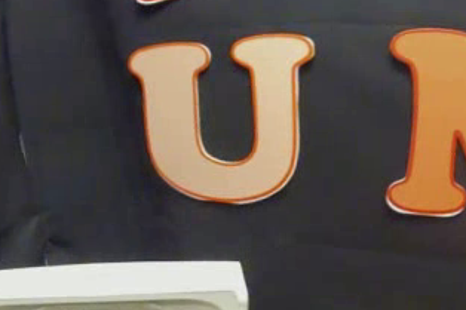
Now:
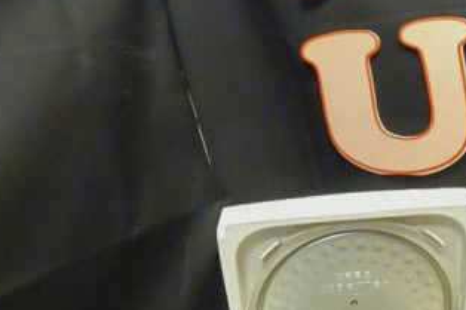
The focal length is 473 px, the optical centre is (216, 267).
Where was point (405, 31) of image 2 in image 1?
[239, 48]
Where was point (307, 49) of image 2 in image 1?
[135, 61]
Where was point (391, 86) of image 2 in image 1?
[216, 107]
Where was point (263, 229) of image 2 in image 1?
[2, 305]
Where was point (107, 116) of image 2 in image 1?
out of view
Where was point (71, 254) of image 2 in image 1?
out of view
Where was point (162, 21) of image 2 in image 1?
out of view
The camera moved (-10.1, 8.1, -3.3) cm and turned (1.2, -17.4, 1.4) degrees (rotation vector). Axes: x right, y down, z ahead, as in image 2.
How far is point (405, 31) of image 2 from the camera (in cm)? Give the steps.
In image 1: (239, 48)
Lens distortion: too large to triangulate
Estimated depth ≈ 69.7 cm
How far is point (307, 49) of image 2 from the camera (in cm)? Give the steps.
In image 1: (135, 61)
Lens distortion: too large to triangulate
Estimated depth ≈ 85.2 cm
